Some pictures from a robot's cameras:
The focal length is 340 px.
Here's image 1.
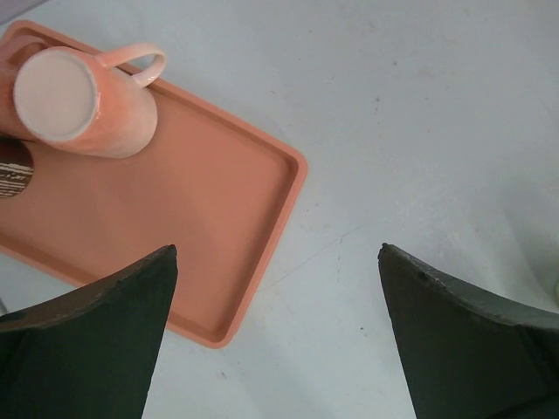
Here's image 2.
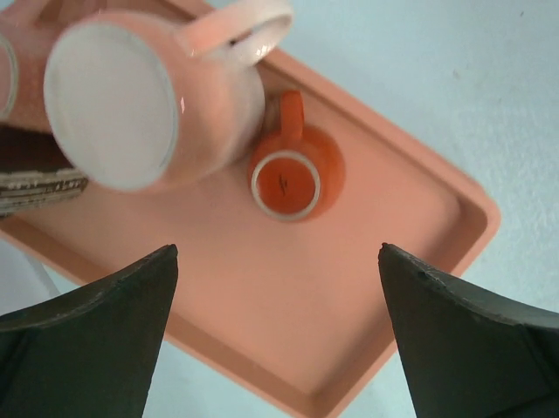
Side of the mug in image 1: left.
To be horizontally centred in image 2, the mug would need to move right.
